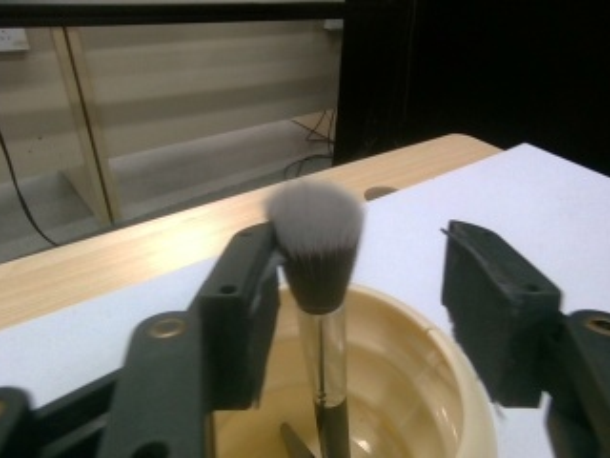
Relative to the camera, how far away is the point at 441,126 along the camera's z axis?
130.7 cm

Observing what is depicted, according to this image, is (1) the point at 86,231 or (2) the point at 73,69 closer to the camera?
(2) the point at 73,69

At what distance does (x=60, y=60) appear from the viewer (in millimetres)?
1105

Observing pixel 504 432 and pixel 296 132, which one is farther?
pixel 296 132

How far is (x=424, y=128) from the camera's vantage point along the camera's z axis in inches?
54.19

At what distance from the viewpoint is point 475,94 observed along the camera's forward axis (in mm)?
1157

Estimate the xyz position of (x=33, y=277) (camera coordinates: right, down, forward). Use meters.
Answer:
(-0.201, 0.036, 0.314)

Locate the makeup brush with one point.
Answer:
(317, 237)

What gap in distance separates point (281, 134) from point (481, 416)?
1731 millimetres

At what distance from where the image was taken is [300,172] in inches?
74.18

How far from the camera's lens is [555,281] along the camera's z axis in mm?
315

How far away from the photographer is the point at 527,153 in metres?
0.521

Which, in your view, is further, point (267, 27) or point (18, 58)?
point (267, 27)

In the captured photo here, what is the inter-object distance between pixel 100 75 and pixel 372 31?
79.9cm

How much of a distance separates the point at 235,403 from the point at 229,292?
2.0 centimetres

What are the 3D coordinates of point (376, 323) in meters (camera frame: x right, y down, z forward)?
(0.027, 0.036, 0.155)

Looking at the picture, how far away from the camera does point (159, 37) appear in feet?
4.076

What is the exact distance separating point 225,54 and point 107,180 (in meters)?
0.567
